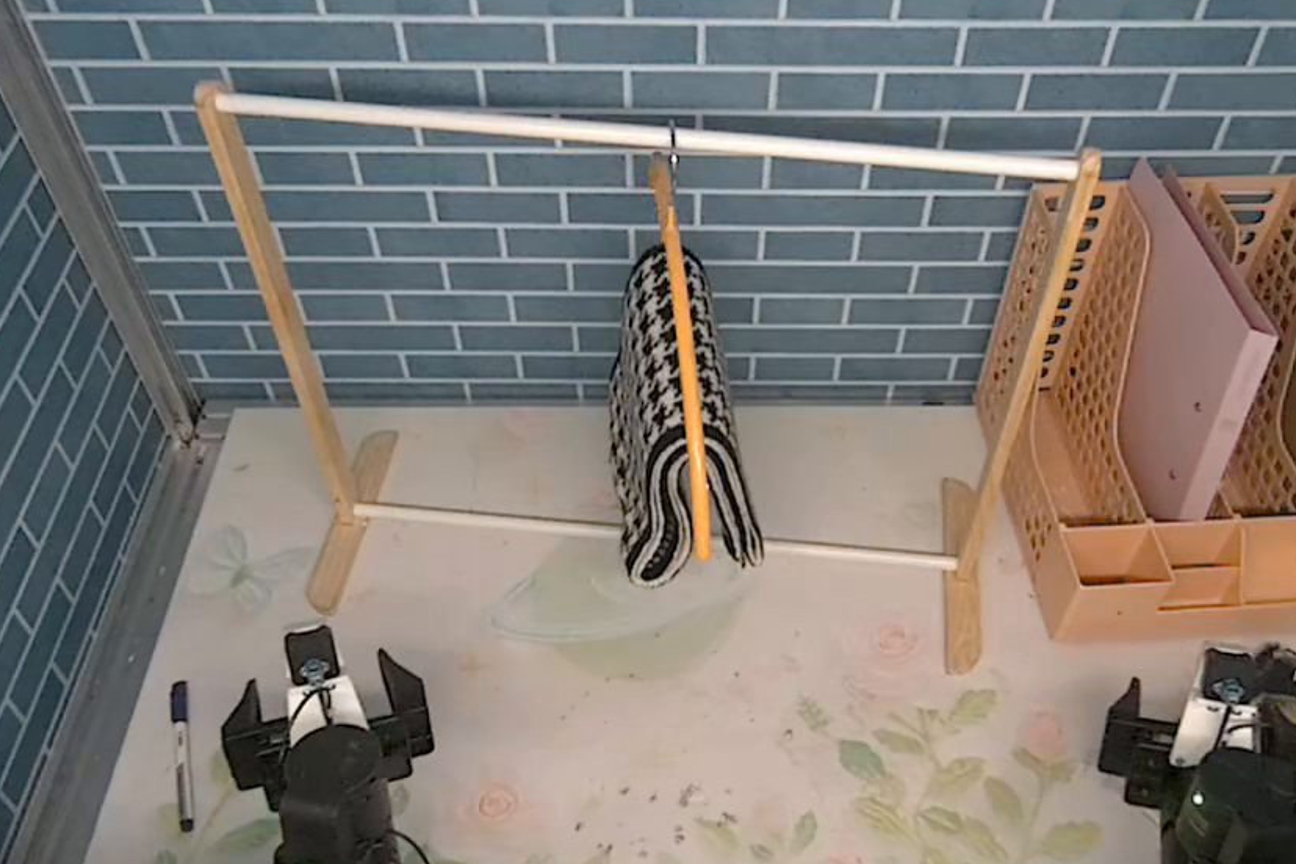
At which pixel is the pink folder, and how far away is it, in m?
(1202, 345), 0.890 m
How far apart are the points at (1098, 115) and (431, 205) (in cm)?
60.7
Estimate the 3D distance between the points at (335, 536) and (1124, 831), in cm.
76.0
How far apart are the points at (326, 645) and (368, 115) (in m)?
0.357
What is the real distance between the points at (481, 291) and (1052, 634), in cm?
64.4
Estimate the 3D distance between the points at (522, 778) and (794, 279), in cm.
54.6
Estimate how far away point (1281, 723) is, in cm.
85.4
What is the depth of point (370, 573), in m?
1.097
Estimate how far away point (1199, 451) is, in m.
0.967
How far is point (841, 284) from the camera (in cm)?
114.5
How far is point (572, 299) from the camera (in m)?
1.154
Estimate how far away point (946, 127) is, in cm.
101.2
